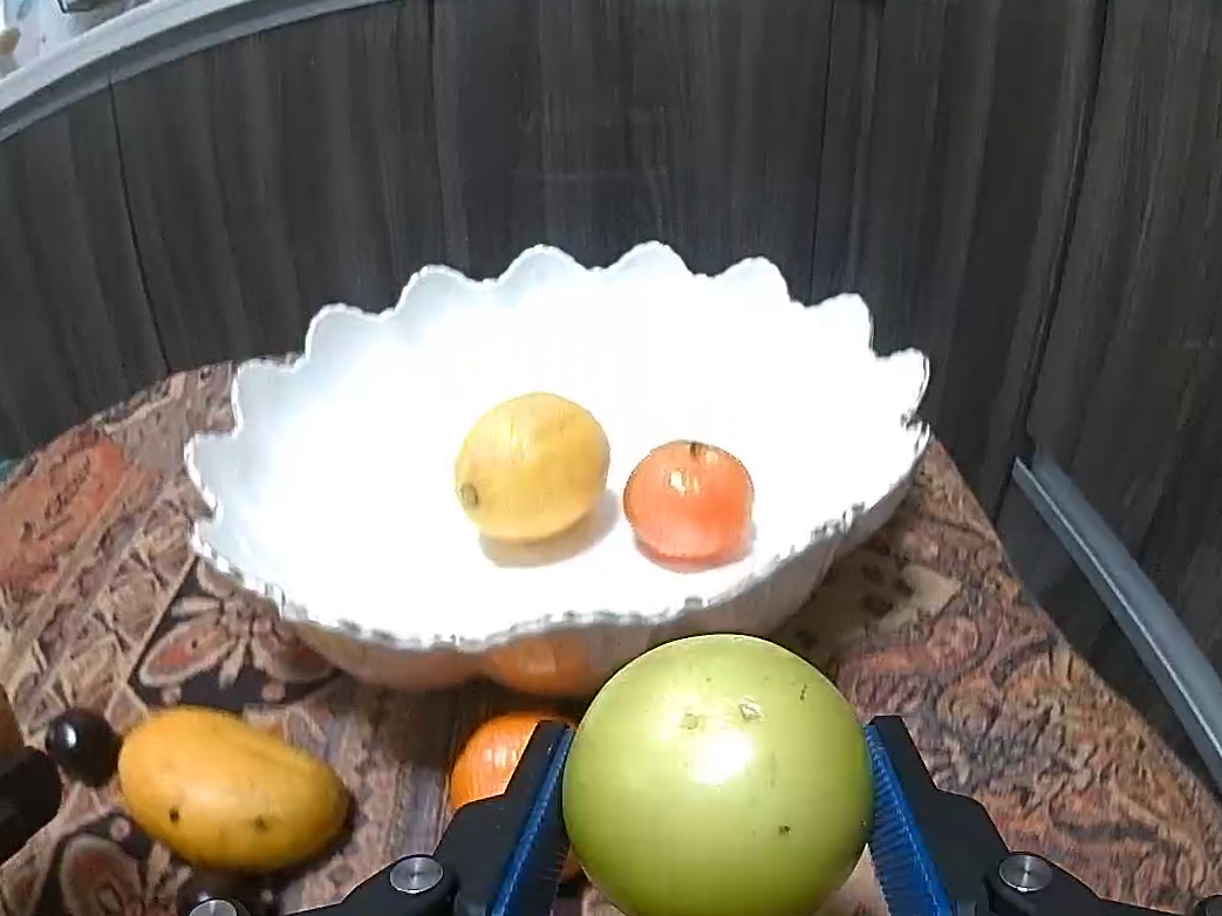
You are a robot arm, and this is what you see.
[request] Suppose we store range-from-camera for the green apple and the small orange at (x=690, y=492). Which gets the maximum of the two ranges, the small orange at (x=690, y=492) or the green apple?
[reply] the small orange
[request] A shout from the camera bounces off each object. Which of the green apple or the small orange at (x=690, y=492) sends its echo back quicker?
[reply] the green apple
